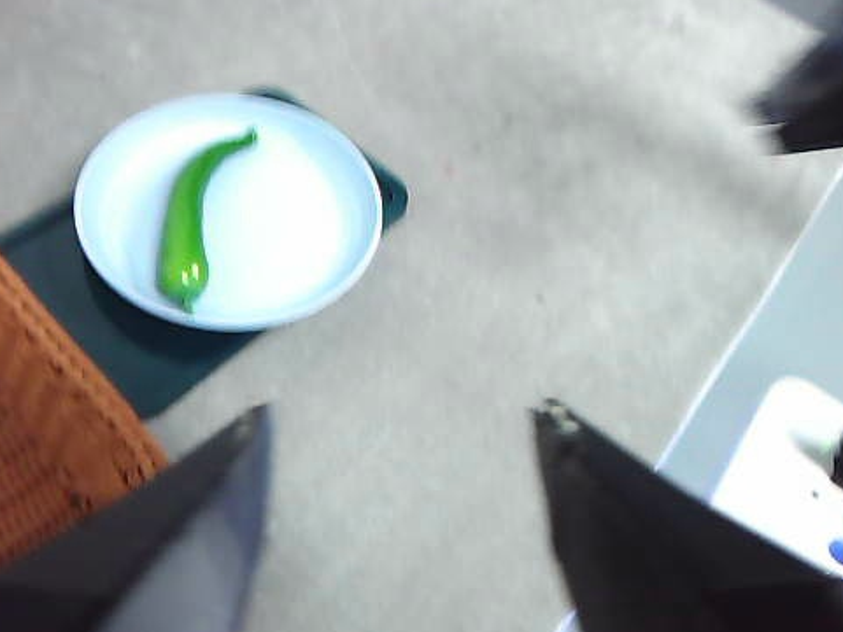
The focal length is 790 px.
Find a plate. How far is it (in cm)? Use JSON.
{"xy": [293, 203], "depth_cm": 57.4}
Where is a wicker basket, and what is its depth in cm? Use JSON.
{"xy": [25, 442], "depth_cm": 43.8}
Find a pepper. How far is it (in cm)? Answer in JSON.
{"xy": [184, 266], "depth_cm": 49.7}
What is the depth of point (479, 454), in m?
0.49
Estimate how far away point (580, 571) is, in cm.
10.8
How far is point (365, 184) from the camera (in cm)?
58.1
